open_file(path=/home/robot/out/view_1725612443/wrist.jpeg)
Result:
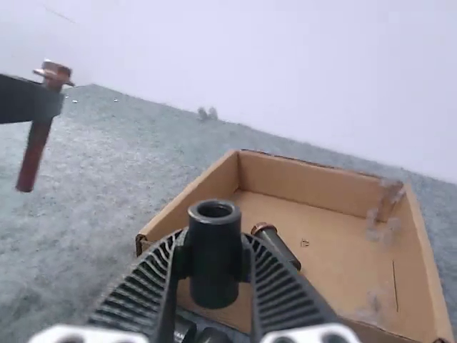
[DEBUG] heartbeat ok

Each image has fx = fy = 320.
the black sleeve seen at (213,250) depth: 11.0cm.
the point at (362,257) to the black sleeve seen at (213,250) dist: 19.9cm.
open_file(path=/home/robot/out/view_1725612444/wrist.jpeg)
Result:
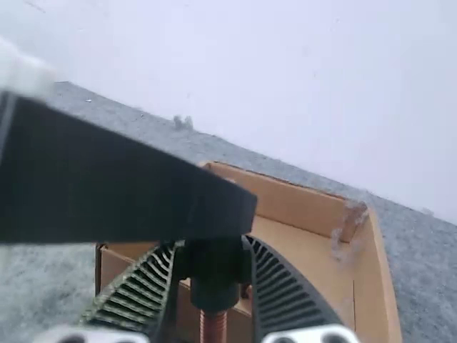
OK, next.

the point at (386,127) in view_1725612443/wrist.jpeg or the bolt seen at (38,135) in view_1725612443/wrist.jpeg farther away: The point at (386,127) in view_1725612443/wrist.jpeg.
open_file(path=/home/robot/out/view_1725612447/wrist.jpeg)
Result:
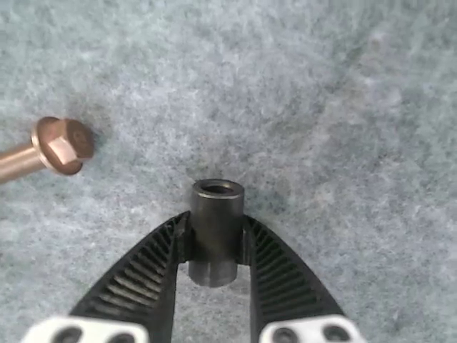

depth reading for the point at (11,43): 10.6cm.
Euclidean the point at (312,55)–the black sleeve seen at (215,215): 6.2cm.
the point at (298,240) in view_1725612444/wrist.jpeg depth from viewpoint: 29.9cm.
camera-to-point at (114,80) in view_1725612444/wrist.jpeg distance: 58.8cm.
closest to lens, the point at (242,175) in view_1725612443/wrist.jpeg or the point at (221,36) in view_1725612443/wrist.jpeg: The point at (242,175) in view_1725612443/wrist.jpeg.
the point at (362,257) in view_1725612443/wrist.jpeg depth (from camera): 26.7cm.
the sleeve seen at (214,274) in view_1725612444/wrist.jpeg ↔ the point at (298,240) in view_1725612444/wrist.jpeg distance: 20.1cm.
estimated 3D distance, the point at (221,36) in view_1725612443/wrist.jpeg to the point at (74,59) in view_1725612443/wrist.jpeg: 36.4cm.
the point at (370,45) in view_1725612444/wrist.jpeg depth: 39.4cm.
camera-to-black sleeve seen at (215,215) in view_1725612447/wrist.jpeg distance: 10.7cm.
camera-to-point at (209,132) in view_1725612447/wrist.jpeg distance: 11.6cm.
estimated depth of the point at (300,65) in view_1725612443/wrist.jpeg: 45.2cm.
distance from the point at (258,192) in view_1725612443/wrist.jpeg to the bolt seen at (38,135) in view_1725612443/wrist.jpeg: 22.2cm.
